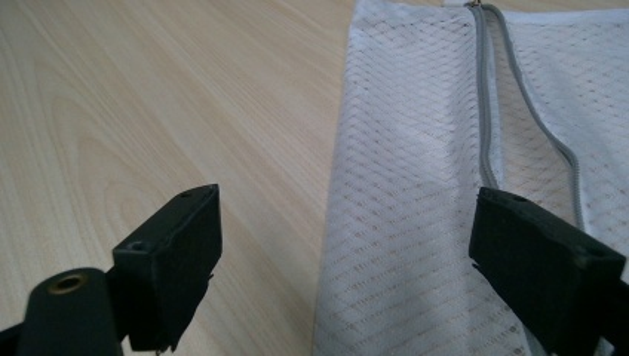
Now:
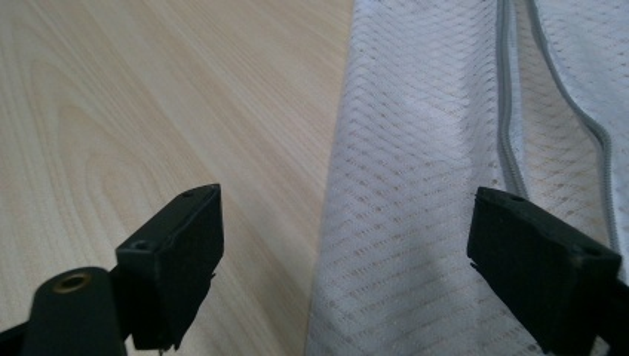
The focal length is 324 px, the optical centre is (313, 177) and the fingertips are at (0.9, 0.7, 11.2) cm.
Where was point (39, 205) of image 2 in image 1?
[62, 230]
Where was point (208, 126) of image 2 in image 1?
[216, 154]
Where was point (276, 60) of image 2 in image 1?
[278, 92]
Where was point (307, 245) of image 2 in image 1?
[311, 262]
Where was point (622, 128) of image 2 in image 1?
[591, 149]
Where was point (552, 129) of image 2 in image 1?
[531, 151]
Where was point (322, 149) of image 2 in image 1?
[322, 173]
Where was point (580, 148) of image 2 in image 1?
[555, 168]
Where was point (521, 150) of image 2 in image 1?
[501, 172]
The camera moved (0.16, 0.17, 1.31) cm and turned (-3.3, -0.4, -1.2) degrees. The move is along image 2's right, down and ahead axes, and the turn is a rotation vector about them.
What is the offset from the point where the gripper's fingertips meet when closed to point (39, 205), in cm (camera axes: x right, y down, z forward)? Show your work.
Same point in image 1: (62, 230)
Lens distortion: small
Corrected for the turn = (62, 230) rotated by (3.3, 0.4, 1.2) degrees = (67, 206)
Disparity in x = 67 - 39 = 28 px
Pixels from centre = 67 - 313 = -246 px
Depth = (focal length × move right - pixels from centre × move ahead) / disparity = (324 × 0.16 - (-246) × 1.31) / 28 = (51.84 - (-322.26)) / 28 = 374.1 / 28 = 13.4 cm
Right of the camera ≈ -11.5 cm
Down from the camera ≈ 1.2 cm
From the fingertips = (right, down, depth) - fingertips = (-11.5, 1.2, 13.4) - (0.9, 0.7, 11.2) = (-12.4, 0.5, 2.2) cm
Would closing now pinch that exact spot? no
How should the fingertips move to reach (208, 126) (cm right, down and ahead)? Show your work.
Same point in image 1: (216, 154)
Lens distortion: small
Corrected for the turn = (216, 154) rotated by (3.3, 0.4, 1.2) degrees = (219, 133)
Disparity in x = 219 - 208 = 11 px
Pixels from centre = 219 - 313 = -94 px
Depth = (focal length × move right - pixels from centre × move ahead) / disparity = (324 × 0.16 - (-94) × 1.31) / 11 = (51.84 - (-123.14)) / 11 = 174.98 / 11 = 15.9 cm
Right of the camera = (x - centre x) × depth / focal length = (208 - 313) × 15.9 / 324 = -5.2 cm
Down from the camera = (y - centre y) × depth / focal length = (126 - 177) × 15.9 / 324 = -2.5 cm
From the fingertips = (right, down, depth) - fingertips = (-5.2, -2.5, 15.9) - (0.9, 0.7, 11.2) = (-6.1, -3.2, 4.7) cm
Would closing now pinch that exact spot? no
